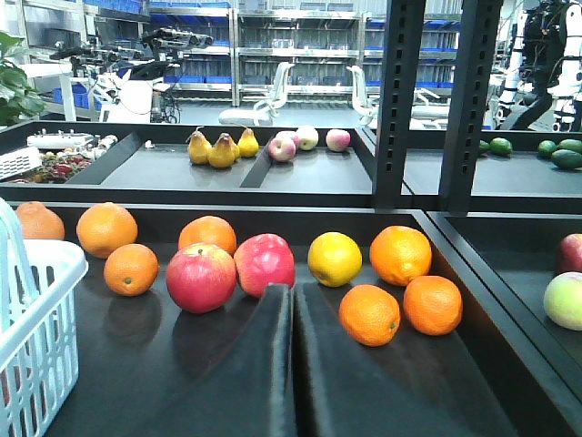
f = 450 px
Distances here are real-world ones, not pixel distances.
distance the spot at pixel (175, 416) and the spot at pixel (61, 290)
Answer: 40 cm
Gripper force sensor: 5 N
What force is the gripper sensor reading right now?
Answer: 5 N
Which of these two is further from the camera: the spot at pixel (91, 368), the basket near (37, 338)?
Answer: the spot at pixel (91, 368)
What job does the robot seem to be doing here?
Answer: Probably picking or sorting fruit.
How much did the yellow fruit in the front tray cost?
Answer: Can't tell from the photo.
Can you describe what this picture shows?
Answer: A dark gripper reaches over a black tray of orange, red and yellow fruit, with a white basket on the left, more trays of produce behind, and robot arms and shelves of blue bins in the background.
